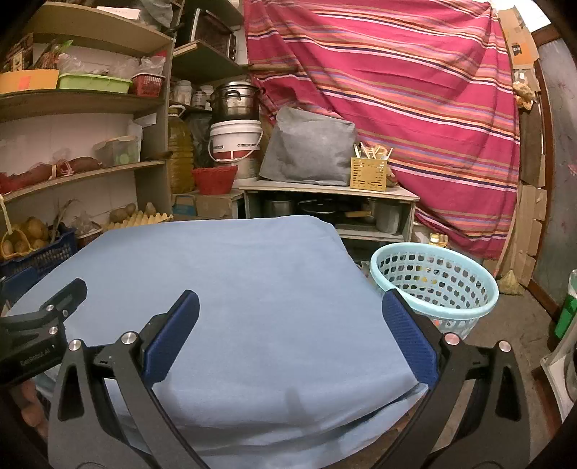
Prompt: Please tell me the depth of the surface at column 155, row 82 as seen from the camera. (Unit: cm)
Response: 69.1 centimeters

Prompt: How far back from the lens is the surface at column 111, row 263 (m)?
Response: 0.379 meters

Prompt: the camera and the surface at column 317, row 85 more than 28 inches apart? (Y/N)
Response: Y

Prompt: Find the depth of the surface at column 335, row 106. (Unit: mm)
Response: 1100 millimeters

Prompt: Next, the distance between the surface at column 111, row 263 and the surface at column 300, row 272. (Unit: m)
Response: 0.412 meters

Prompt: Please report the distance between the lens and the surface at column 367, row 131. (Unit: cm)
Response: 106.9 centimeters

